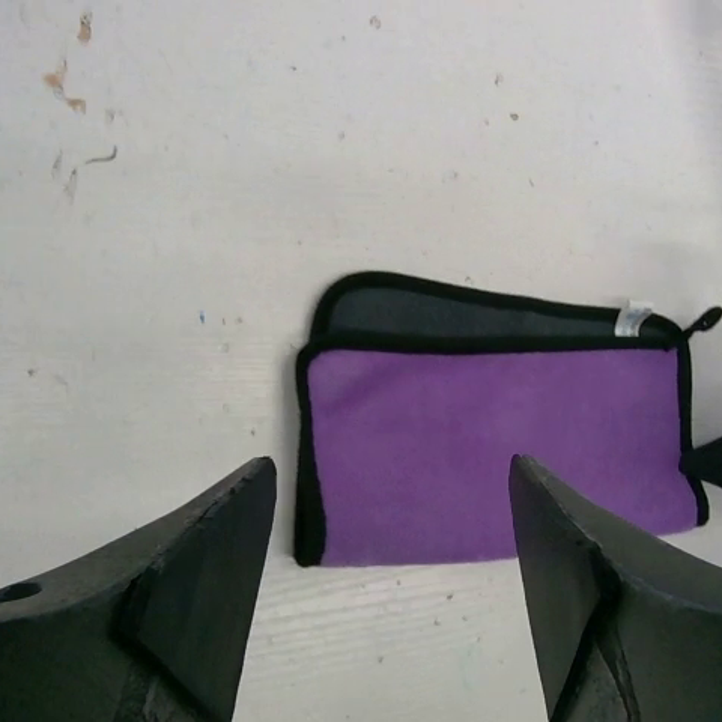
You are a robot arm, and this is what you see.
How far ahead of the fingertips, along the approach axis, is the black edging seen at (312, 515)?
Projected onto the approach axis, the distance from the fingertips to the black edging seen at (312, 515) comes to 6.4 centimetres.
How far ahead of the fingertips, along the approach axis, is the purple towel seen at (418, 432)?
Projected onto the approach axis, the distance from the fingertips to the purple towel seen at (418, 432) comes to 11.4 centimetres.
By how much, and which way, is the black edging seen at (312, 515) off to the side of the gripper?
The arm's lateral step to align the jaws with the black edging seen at (312, 515) is 5.0 centimetres left.
